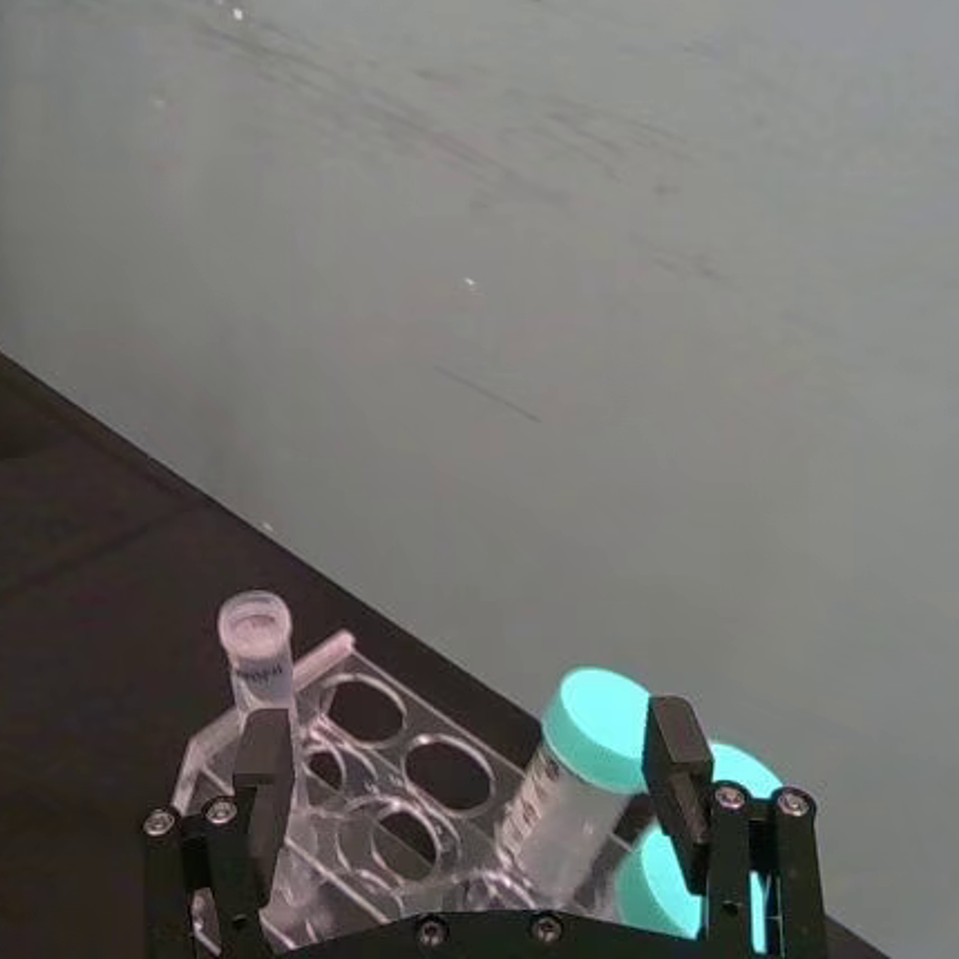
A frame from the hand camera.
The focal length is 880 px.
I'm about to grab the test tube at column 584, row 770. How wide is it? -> Approx. 27 millimetres
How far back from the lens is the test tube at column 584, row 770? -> Approx. 230 millimetres
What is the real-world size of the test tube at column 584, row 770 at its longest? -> Approx. 67 millimetres
